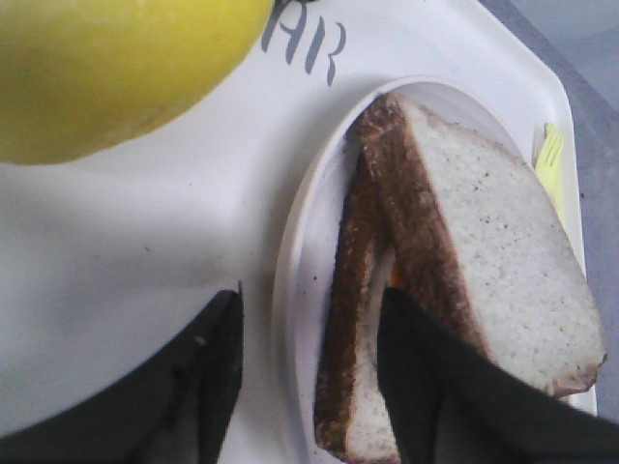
distance from camera to the point at x=76, y=420 = 6.6 cm
front-most of the point at x=215, y=19, the point at x=126, y=251 = the point at x=215, y=19
the point at x=273, y=259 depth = 16.6 cm
the point at x=566, y=252 depth value = 21.7 cm
the point at x=182, y=175-the point at x=128, y=130 closer to camera = the point at x=128, y=130
